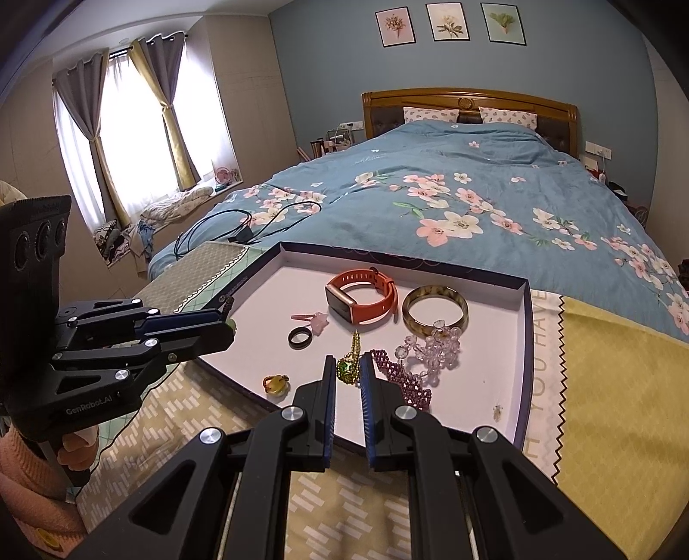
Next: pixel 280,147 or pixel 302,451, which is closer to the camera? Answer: pixel 302,451
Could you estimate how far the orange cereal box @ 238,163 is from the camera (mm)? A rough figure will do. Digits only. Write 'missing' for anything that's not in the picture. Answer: missing
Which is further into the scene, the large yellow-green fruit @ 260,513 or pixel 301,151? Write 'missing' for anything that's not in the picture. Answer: missing
